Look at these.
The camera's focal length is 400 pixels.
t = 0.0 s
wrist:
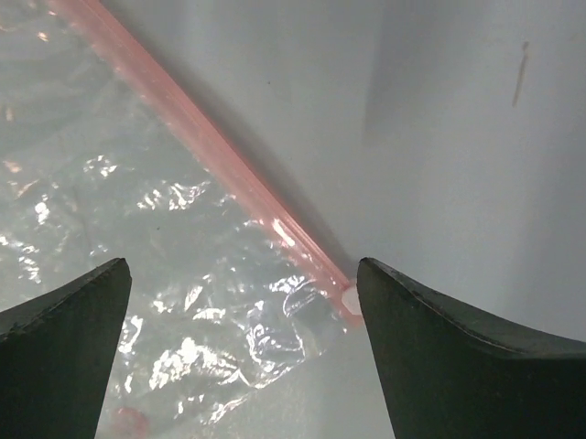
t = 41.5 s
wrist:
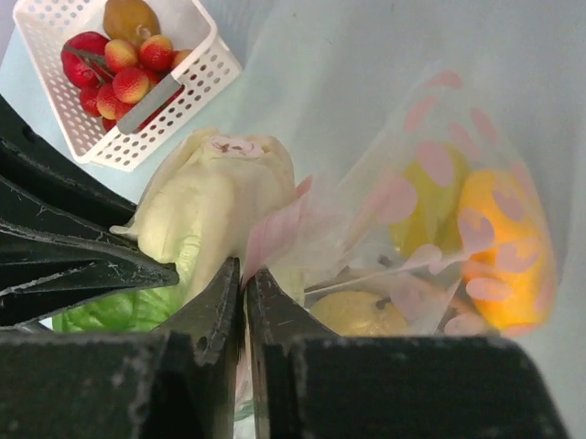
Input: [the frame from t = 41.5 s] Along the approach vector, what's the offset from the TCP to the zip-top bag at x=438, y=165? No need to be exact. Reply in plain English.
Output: Looking down the gripper's axis, the fingertips are behind the zip-top bag at x=438, y=165 by 17 centimetres.
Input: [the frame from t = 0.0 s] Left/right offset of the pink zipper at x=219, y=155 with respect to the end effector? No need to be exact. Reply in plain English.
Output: To line the gripper up with the pink zipper at x=219, y=155, it needs to move 1 centimetre to the left.
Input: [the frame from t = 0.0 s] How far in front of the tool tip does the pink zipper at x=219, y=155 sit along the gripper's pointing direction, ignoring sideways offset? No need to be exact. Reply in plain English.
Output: The forward offset of the pink zipper at x=219, y=155 from the gripper's fingertips along the tool axis is 6 centimetres.
